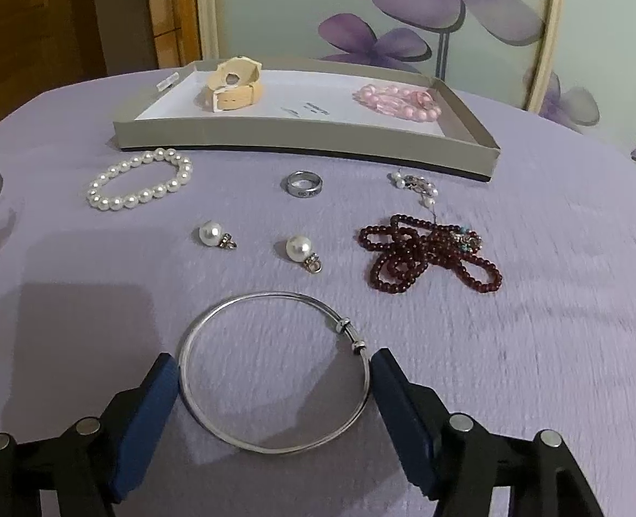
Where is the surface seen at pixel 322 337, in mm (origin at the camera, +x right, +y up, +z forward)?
(2, -31, 133)

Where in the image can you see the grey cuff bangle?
(183, 355)

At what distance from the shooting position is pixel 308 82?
348 mm

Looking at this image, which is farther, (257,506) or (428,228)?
(428,228)

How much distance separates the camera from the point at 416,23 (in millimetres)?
601

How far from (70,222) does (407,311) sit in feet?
0.659

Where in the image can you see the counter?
(575, 354)

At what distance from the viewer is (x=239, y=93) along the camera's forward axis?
0.275 metres

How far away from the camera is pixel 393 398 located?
9.3 cm

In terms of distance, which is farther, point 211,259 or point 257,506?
point 211,259

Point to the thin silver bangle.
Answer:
(276, 447)

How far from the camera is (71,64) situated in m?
1.117

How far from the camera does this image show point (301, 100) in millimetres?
307

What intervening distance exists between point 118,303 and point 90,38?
194.2 cm

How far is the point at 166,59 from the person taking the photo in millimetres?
2262

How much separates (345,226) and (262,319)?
72 mm

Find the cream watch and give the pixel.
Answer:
(235, 85)

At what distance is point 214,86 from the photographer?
0.931ft

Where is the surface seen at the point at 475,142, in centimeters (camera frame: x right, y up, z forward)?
(13.7, 9.9, 25.3)

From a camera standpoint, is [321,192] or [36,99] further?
[36,99]

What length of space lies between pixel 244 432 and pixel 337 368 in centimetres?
4.3
